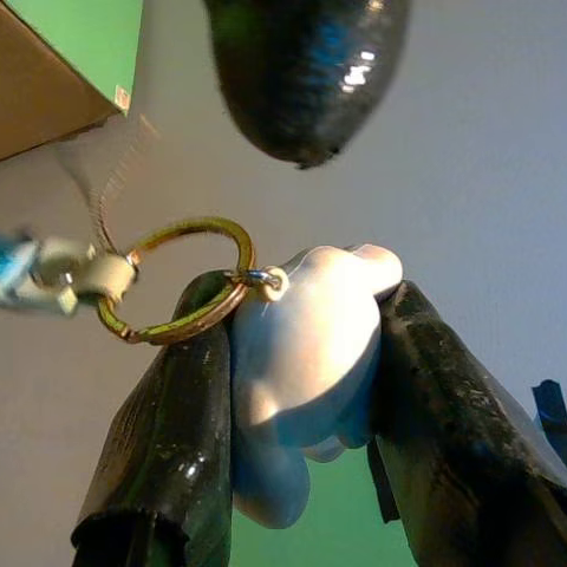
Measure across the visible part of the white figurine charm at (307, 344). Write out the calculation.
Physical size ≈ 4.7 cm
Edge pixels: (270, 527), (328, 246)
Size in the image = √((328 − 270)² + (527 − 246)²) = 287 px
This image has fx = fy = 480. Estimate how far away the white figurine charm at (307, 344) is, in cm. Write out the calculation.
Depth = focal length × physical size ÷ size in the image = 480 × 4.7 ÷ 287 = 7.9 cm
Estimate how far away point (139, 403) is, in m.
0.065
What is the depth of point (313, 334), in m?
0.072
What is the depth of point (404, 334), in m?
0.073
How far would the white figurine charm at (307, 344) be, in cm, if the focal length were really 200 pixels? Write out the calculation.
Depth = focal length × physical size ÷ size in the image = 200 × 4.7 ÷ 287 = 3.3 cm
